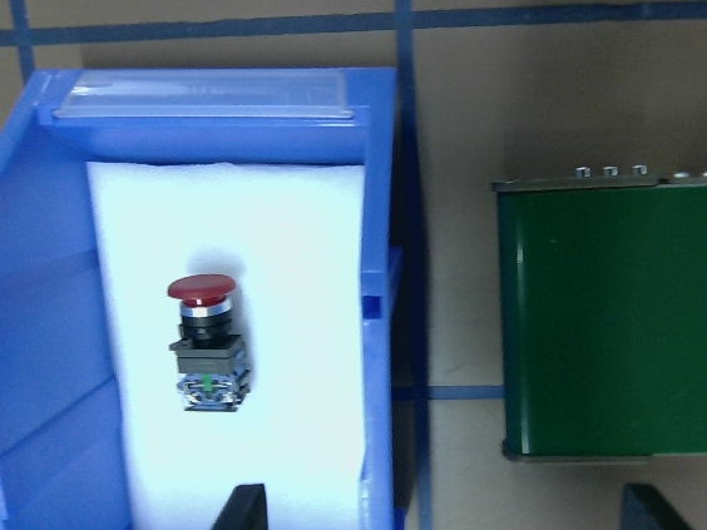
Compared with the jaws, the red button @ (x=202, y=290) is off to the left.
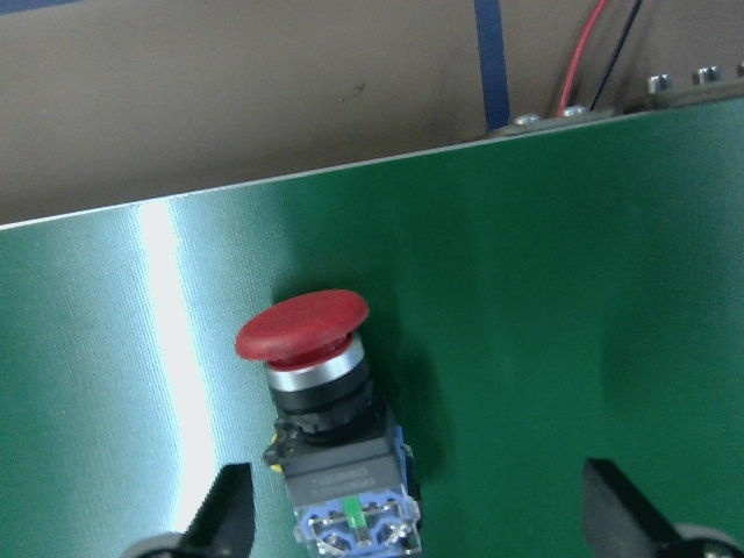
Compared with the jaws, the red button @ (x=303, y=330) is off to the left.
